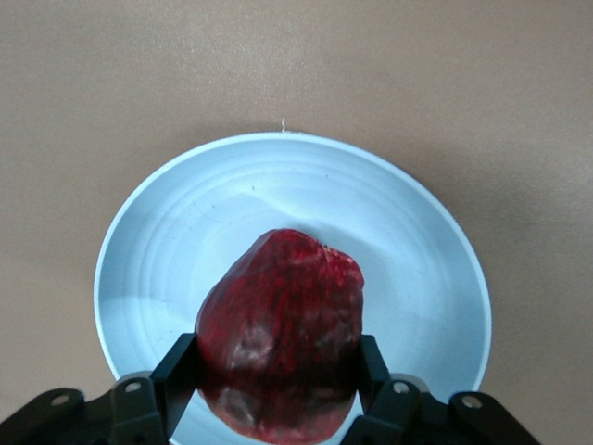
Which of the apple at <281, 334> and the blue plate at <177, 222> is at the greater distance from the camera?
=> The blue plate is further away.
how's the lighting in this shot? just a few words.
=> a bit dim, with soft shadows
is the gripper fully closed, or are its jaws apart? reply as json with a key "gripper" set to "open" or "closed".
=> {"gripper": "open"}
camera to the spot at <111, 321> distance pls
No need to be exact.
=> It's about 19 cm away.
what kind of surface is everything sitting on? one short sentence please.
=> it's a plain tan or brownish surface.
